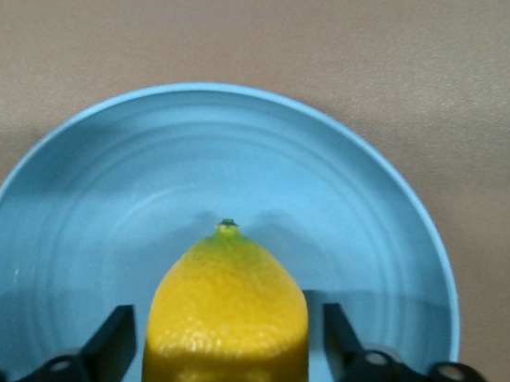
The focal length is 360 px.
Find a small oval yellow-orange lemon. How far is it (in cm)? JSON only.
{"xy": [225, 323], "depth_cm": 10.9}
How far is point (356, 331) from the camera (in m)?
0.157
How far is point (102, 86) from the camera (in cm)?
15.9
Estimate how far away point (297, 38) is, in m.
0.150
